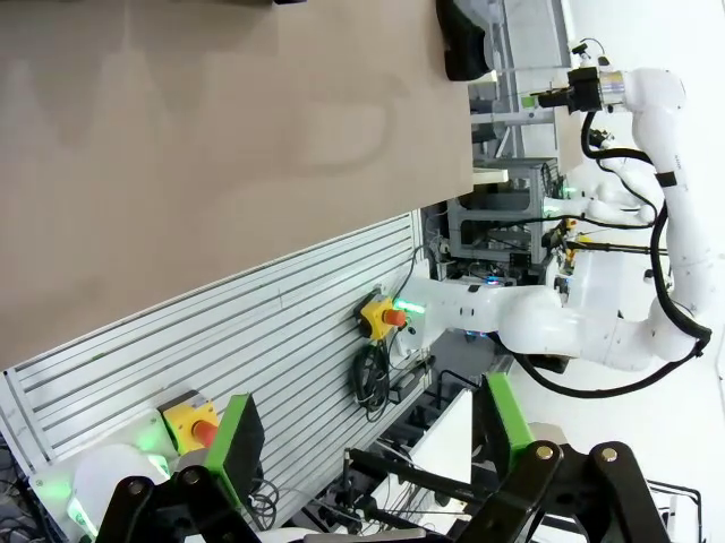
> Is the slatted metal panel seen at 228,328 or is the red button seen at 397,318 the farther one from the camera?
[A] the slatted metal panel
[B] the red button
[B]
> Q: distance between the spot at 650,526 and the slatted metal panel seen at 228,328?
[A] 45.8 in
[B] 26.0 in
[B]
> the spot at 177,158 further than 10 in from cam
[A] No
[B] Yes
[B]
> At what distance from the camera does the spot at 650,526 appear?
[A] 2.7 in
[B] 1.3 in
[A]
> closer one? the spot at 110,449 / the spot at 693,108
[A] the spot at 693,108
[B] the spot at 110,449
[B]
> nearer the camera? the spot at 121,192 or the spot at 559,143
[A] the spot at 559,143
[B] the spot at 121,192
[B]
> What's the camera's distance to the spot at 414,415?
[A] 26.6 in
[B] 53.3 in
[C] 106.5 in
[C]
